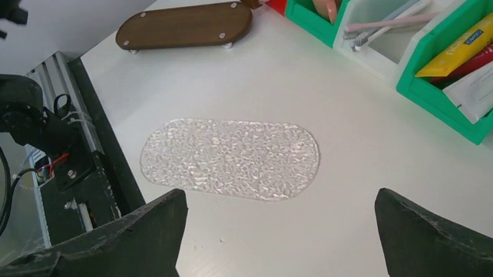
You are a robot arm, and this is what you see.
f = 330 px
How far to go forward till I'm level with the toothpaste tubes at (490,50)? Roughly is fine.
27 cm
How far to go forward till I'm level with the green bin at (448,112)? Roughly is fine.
19 cm
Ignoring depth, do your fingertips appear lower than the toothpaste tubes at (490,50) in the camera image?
yes
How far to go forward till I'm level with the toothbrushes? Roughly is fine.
34 cm
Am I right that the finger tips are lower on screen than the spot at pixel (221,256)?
no
